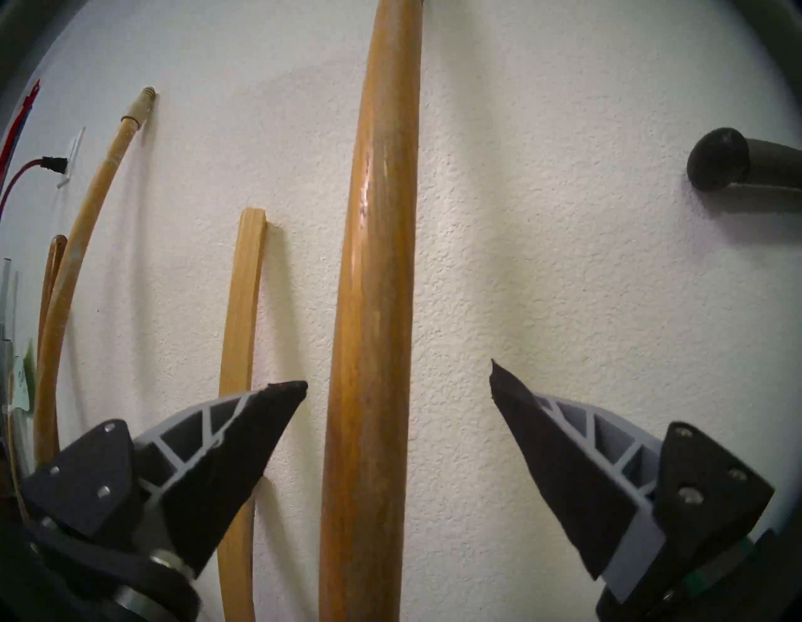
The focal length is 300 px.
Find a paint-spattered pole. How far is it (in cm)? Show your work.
Position in the image: (368, 387)
Edges: (337, 309), (412, 312)
Apparent size = √((412 − 337)² + (312 − 309)²) = 75 px
Real size ≈ 2.7 cm
Distance from the camera = focal length × real size / apparent size = 300 × 2.7 / 75 = 10.8 cm
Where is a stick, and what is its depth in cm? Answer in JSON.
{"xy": [235, 551], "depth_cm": 17.6}
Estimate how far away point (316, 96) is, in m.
0.276
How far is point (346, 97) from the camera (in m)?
0.267
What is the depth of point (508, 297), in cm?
21.7
